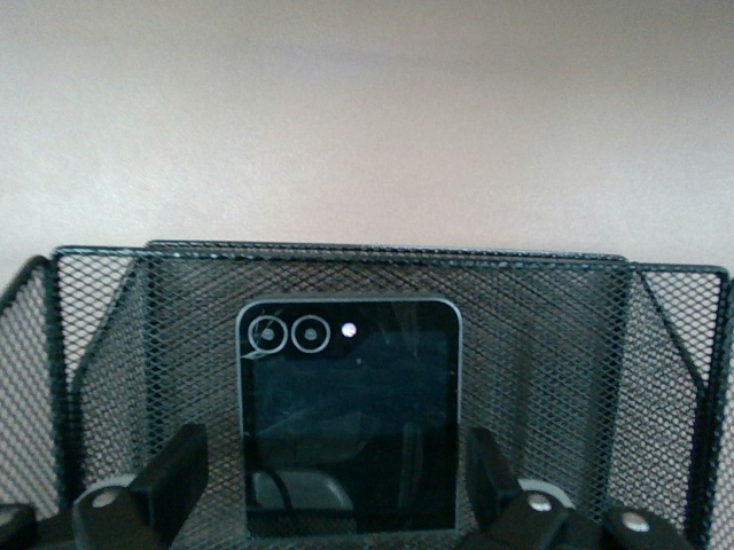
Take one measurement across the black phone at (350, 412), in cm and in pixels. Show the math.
Real span ≈ 7.1 cm
Opposite edges: (240, 417), (458, 409)
Apparent span = √((458 - 240)² + (417 - 409)²) = 218 px
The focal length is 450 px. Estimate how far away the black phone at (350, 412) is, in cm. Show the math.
Depth = focal length × real span / apparent span = 450 × 7.1 / 218 = 14.7 cm
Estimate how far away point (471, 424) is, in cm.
23.3
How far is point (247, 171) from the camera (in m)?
0.215
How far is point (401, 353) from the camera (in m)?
0.145
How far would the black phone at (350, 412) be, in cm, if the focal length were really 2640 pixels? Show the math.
Depth = focal length × real span / apparent span = 2640 × 7.1 / 218 = 86.0 cm
